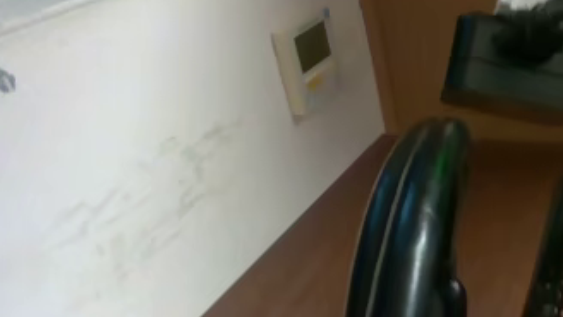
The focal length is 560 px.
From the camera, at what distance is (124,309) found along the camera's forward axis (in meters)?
0.604

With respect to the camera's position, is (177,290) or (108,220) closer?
(108,220)

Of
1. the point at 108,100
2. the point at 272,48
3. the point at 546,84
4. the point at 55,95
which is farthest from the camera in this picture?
the point at 272,48

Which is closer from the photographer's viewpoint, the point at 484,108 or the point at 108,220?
the point at 484,108

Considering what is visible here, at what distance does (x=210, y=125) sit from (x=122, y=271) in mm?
194

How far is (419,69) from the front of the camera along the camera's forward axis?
0.929 meters

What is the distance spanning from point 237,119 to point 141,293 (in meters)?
0.239

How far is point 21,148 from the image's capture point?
518mm

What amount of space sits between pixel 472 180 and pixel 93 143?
512 mm

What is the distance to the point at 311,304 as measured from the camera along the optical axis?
2.134 ft

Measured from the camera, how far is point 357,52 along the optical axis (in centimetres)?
92.6

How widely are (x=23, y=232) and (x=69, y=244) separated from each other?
0.149 ft

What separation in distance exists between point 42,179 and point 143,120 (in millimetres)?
120

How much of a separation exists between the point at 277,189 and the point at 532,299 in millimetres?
593

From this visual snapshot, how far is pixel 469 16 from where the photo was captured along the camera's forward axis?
0.502 ft

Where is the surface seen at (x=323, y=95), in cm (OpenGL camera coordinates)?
(6.6, 9.5, -85.2)

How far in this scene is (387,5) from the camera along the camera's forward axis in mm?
914

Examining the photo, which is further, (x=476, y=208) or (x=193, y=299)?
(x=476, y=208)

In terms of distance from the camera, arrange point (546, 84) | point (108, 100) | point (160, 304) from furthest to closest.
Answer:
1. point (160, 304)
2. point (108, 100)
3. point (546, 84)

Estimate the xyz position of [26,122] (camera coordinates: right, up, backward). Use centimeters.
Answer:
(-21.5, 2.9, -52.1)

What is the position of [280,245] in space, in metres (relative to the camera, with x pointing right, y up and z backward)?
(0.001, -0.122, -0.777)

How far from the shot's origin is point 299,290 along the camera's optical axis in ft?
2.230

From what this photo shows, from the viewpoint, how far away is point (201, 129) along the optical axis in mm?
675
